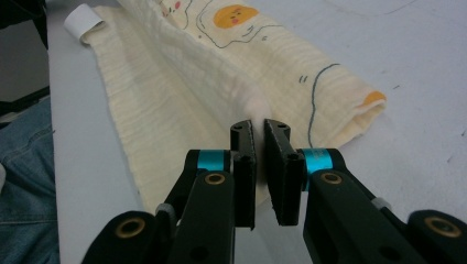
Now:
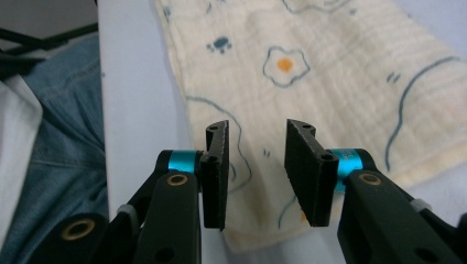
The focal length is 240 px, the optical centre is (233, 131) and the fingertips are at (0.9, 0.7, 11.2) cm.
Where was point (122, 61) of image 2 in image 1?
[70, 116]
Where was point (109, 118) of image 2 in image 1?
[59, 168]
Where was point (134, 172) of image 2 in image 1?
[84, 213]
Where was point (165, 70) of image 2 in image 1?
[107, 119]
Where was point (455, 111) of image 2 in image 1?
[347, 93]
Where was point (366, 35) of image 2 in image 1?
[278, 53]
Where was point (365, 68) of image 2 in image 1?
[282, 77]
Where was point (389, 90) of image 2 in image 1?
[302, 89]
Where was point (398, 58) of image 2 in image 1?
[303, 64]
